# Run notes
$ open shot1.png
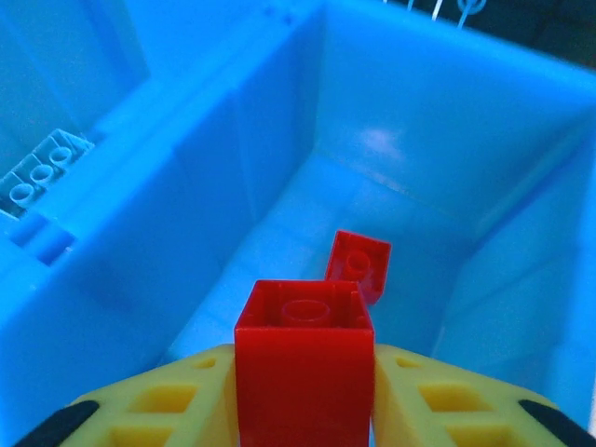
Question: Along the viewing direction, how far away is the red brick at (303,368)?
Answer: 8.0 centimeters.

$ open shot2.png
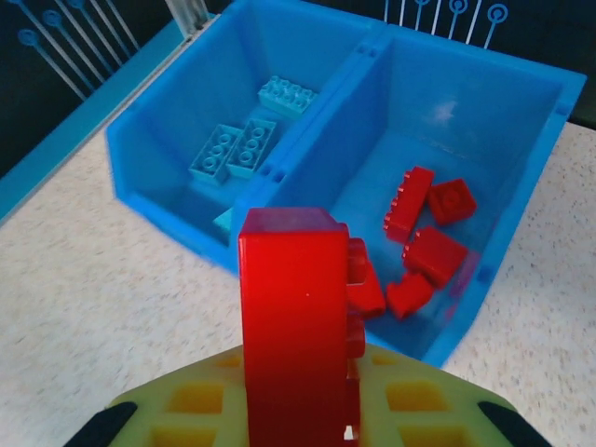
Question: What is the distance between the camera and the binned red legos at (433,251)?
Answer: 29.2 centimeters.

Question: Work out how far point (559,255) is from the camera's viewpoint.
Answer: 31.0 centimeters.

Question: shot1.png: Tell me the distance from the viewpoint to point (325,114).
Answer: 23.0 centimeters.

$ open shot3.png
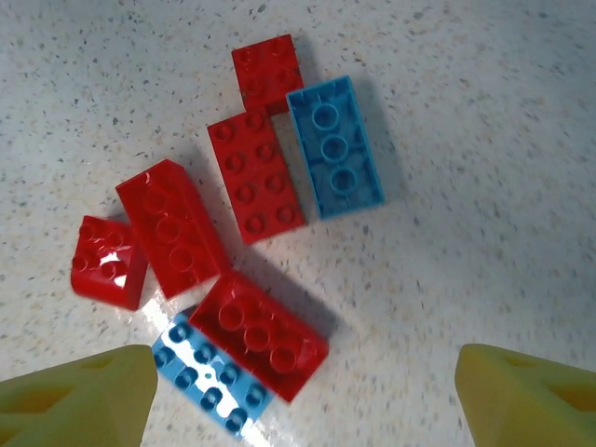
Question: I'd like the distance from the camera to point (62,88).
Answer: 21.3 centimeters.

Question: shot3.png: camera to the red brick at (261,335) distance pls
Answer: 17.7 centimeters.

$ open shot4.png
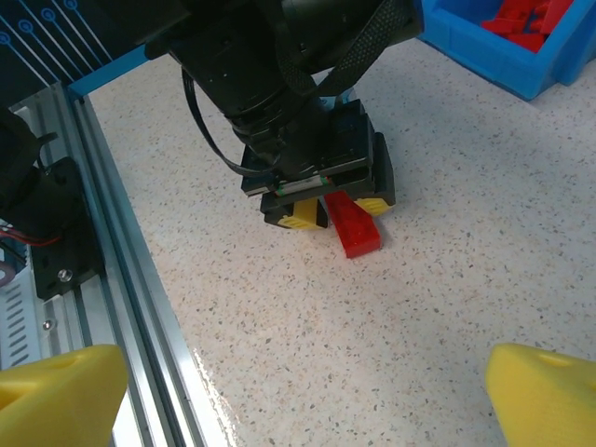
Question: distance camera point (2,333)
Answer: 36.5 centimeters.

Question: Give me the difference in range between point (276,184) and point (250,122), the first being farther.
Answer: 4.2 centimeters.

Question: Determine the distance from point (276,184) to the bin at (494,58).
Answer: 26.5 centimeters.

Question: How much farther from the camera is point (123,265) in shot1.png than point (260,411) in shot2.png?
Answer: 6.9 centimeters.

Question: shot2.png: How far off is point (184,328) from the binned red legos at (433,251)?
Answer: 22.6 centimeters.

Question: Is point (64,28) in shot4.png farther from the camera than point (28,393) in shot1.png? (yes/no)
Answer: Yes.

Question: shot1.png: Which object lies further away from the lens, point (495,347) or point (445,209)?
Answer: Point (445,209).

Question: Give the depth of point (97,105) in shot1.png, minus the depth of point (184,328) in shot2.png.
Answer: -6.3 centimeters.

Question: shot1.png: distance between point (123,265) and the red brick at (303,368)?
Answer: 8.2 centimeters.

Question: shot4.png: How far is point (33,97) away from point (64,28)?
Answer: 12.6 centimeters.

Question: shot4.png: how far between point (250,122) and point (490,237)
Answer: 22.3 centimeters.

